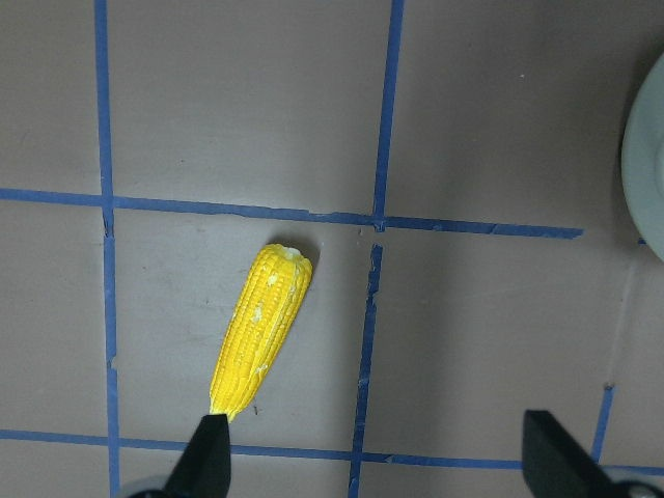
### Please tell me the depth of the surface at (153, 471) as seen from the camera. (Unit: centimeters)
48.2 centimeters.

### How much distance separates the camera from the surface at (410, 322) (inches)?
17.7 inches.

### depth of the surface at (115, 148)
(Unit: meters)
0.412 meters.

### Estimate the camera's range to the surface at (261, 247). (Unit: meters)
0.433 meters.

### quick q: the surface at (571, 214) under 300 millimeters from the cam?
No.

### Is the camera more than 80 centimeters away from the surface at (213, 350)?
No.

